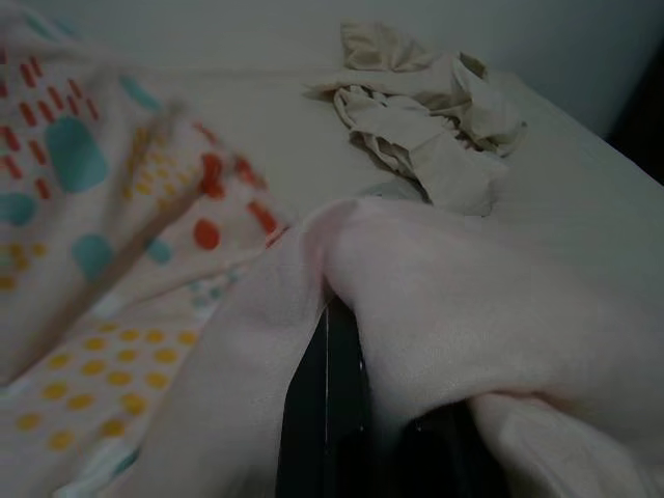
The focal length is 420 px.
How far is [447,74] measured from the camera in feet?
3.008

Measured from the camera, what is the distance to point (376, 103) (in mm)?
805

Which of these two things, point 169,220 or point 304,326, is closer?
point 304,326

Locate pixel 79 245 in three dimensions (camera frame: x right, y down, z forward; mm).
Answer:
(-109, 1, 182)

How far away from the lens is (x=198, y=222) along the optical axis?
0.235 meters

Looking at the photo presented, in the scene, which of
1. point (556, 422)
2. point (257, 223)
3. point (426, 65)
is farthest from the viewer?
point (426, 65)

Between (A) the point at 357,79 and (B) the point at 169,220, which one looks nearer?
(B) the point at 169,220

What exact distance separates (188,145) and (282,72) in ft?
2.692

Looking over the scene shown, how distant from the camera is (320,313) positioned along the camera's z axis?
105mm

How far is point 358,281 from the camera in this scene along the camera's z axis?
0.095m

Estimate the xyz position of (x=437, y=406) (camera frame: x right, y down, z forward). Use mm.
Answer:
(16, 25, 64)

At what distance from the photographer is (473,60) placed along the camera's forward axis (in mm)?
742

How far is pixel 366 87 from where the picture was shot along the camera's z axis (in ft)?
2.847

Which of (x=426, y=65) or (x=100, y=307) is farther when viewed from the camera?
(x=426, y=65)

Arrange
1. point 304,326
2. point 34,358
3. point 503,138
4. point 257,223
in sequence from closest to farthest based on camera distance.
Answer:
point 304,326, point 34,358, point 257,223, point 503,138

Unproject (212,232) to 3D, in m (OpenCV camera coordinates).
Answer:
(-0.067, -0.005, 0.239)

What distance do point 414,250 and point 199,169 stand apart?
0.573 ft

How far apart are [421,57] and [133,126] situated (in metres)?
0.917

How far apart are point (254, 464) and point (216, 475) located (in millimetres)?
10

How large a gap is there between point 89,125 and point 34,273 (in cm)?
7.5

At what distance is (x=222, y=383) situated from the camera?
100 millimetres

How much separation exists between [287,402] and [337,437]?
13 millimetres

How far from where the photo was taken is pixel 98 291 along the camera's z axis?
0.189 m
